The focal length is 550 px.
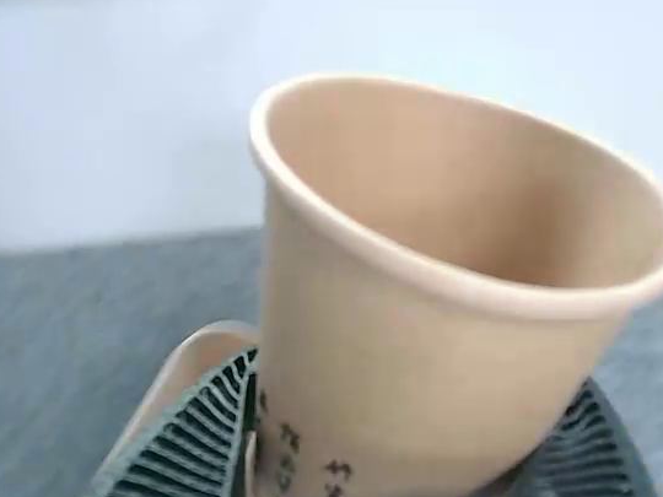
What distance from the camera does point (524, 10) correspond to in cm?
35.7

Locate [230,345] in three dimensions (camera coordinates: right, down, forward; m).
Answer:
(-0.038, 0.037, 0.211)

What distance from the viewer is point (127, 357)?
407 mm

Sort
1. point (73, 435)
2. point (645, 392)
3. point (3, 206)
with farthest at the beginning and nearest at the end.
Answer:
point (3, 206)
point (73, 435)
point (645, 392)

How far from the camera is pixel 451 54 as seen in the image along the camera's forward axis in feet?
1.24

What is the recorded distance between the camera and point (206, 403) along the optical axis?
101mm

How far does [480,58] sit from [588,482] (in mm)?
346

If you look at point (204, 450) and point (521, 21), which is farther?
point (521, 21)

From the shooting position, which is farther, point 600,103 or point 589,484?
point 600,103

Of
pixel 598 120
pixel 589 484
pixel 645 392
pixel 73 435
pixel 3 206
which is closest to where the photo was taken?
pixel 589 484

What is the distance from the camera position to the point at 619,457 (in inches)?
3.38

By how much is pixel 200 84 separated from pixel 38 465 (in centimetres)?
27.0

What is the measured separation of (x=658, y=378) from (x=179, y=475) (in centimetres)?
33.8

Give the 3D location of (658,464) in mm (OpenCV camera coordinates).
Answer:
(180, 119, 298)

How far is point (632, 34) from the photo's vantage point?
1.199 feet

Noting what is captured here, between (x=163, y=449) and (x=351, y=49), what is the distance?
334 millimetres

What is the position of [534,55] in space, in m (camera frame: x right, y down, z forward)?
(0.140, -0.133, 0.378)

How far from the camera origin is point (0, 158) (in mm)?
432

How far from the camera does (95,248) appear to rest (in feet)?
1.64

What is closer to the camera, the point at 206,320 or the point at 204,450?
the point at 204,450

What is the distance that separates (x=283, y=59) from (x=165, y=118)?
10.0 centimetres

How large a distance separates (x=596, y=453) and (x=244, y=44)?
346 millimetres

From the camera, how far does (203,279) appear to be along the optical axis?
0.45m
